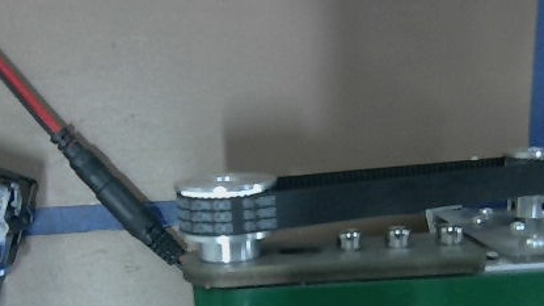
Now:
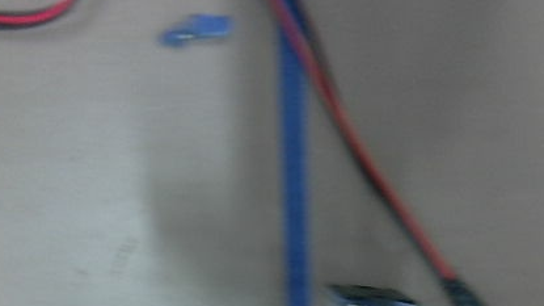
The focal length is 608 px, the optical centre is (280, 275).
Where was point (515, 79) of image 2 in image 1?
out of view
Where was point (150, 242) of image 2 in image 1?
out of view
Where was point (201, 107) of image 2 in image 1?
out of view
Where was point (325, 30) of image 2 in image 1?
out of view
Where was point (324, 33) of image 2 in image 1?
out of view
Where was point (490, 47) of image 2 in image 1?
out of view
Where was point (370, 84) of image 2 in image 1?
out of view
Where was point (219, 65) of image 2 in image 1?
out of view
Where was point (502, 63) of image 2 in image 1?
out of view
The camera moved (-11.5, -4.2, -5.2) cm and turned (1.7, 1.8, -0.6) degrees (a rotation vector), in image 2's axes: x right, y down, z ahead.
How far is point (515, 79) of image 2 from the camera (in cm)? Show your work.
Same point in image 1: out of view, so can't triangulate
Depth by eye ≈ 25.2 cm
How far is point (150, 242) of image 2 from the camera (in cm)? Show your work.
Same point in image 1: out of view, so can't triangulate
Depth by eye ≈ 25.5 cm
